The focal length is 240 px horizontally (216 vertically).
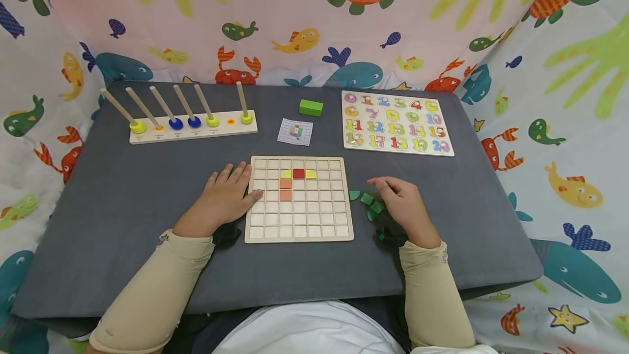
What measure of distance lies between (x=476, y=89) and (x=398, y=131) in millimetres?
354

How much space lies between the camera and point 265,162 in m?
0.567

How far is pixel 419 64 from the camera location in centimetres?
67.1

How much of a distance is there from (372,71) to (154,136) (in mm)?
608

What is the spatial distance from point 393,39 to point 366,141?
284 millimetres

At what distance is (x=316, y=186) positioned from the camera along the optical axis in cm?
55.0

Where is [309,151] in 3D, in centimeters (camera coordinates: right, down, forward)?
(-0.9, -7.1, 59.7)

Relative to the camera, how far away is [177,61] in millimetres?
621

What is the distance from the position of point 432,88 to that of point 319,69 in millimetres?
372

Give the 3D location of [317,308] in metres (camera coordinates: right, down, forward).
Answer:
(0.008, 0.275, 0.448)

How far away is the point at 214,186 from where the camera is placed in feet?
1.599

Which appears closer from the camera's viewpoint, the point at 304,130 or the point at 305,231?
the point at 305,231

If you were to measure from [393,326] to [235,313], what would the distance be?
0.341 m

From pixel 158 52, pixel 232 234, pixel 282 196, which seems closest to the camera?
pixel 232 234

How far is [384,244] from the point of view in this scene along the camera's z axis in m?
0.483

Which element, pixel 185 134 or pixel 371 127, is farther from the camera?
pixel 371 127

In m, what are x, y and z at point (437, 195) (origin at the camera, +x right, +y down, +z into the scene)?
(0.301, 0.048, 0.577)

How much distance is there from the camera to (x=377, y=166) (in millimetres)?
592

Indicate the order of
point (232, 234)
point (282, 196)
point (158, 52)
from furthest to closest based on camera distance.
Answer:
point (158, 52) → point (282, 196) → point (232, 234)

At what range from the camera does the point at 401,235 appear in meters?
0.471

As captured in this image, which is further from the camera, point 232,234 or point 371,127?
point 371,127

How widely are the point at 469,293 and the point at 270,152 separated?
0.721m

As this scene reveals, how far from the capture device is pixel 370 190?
1.816 ft
